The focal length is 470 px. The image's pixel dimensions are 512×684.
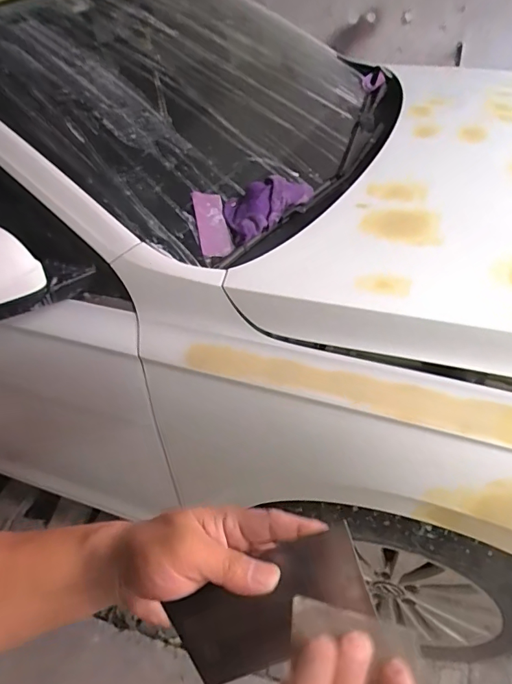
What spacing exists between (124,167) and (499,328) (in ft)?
2.32

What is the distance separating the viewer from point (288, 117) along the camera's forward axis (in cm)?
136.2

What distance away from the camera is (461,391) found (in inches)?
27.28

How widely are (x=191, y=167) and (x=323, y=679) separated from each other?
0.88 m

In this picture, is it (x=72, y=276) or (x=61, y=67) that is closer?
(x=72, y=276)

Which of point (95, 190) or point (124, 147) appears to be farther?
point (124, 147)

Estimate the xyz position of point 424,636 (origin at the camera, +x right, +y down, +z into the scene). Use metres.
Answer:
(0.387, 0.676, 1.084)

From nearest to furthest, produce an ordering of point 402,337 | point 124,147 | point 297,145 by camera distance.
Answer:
point 402,337 → point 124,147 → point 297,145

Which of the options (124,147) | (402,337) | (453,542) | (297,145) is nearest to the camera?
(402,337)

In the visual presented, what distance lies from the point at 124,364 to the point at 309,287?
0.34 meters

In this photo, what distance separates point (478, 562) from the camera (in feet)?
2.69

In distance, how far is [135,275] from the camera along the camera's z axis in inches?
31.76

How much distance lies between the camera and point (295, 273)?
29.61 inches

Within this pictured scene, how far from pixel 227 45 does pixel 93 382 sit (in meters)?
1.18

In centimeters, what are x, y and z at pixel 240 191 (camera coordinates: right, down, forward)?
(-3.1, -30.4, 95.2)

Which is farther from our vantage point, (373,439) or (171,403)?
(171,403)

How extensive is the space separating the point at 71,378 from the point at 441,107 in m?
1.19

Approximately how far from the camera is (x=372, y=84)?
1715 mm

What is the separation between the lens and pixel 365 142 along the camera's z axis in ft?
4.27

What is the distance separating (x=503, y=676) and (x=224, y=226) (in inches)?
48.99

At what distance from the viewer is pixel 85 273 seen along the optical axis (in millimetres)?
821

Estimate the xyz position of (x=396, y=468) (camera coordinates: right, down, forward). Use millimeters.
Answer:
(215, 193, 721)

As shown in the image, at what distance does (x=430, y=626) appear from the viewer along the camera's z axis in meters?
1.07
